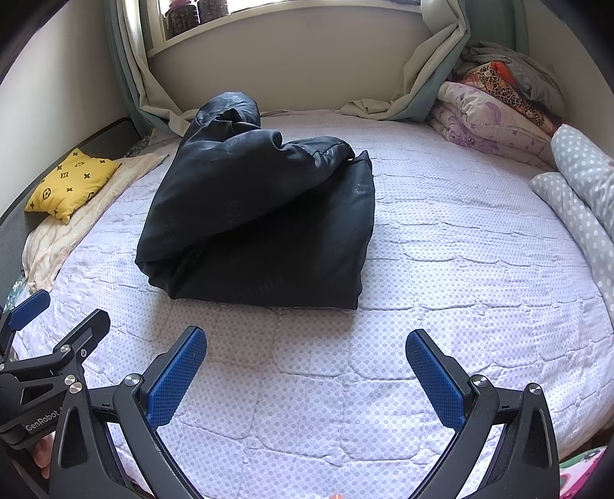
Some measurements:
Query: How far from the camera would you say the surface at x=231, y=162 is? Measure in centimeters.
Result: Somewhere near 15.8 cm.
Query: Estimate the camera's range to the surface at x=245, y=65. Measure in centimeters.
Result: I'd say 72.2 cm.
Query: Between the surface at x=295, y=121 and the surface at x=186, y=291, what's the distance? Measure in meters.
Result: Roughly 0.793 m in a straight line.
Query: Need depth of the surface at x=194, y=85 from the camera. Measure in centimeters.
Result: I'd say 77.3 cm.
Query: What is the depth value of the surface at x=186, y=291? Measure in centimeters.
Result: Approximately 22.0 cm.
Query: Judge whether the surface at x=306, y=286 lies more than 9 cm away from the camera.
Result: yes
